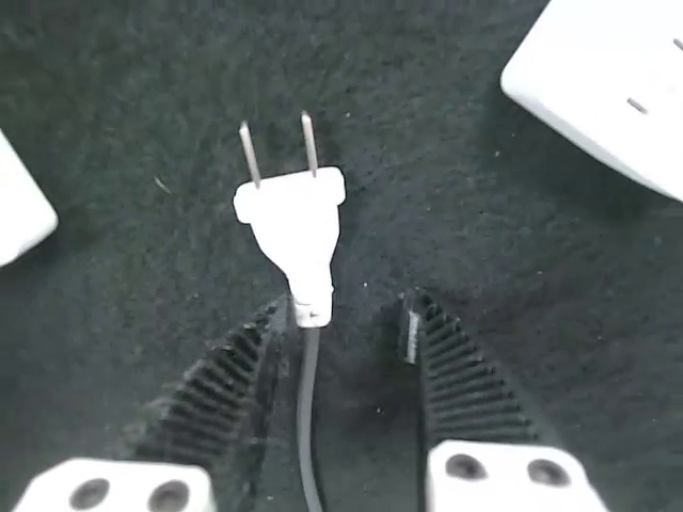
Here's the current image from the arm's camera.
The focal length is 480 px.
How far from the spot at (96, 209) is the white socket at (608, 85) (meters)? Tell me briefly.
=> From the white socket at (608, 85) to the spot at (96, 209) it is 0.112 meters.
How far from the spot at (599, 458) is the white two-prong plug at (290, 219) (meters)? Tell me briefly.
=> From the white two-prong plug at (290, 219) to the spot at (599, 458) it is 0.120 meters.
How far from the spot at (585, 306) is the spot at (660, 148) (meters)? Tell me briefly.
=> From the spot at (660, 148) to the spot at (585, 306) it is 0.048 meters.
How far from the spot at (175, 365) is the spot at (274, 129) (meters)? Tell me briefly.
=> From the spot at (274, 129) to the spot at (175, 365) it is 0.070 meters.
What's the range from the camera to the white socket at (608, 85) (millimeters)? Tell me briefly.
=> The white socket at (608, 85) has a depth from the camera of 88 millimeters.
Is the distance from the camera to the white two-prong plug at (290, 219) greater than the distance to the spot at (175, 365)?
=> no
